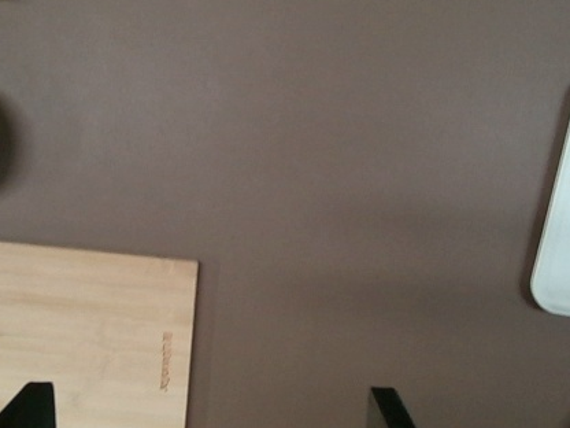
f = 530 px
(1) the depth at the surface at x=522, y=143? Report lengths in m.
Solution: 0.599
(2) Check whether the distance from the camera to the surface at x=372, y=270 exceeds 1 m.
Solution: Nope.
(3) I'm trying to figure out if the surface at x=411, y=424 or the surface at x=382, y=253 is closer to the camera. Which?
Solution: surface at x=411, y=424
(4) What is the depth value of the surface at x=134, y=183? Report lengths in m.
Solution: 0.583
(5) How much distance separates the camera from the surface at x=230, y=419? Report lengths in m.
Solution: 0.618
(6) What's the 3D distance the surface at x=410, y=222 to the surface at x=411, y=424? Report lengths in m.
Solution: 0.485
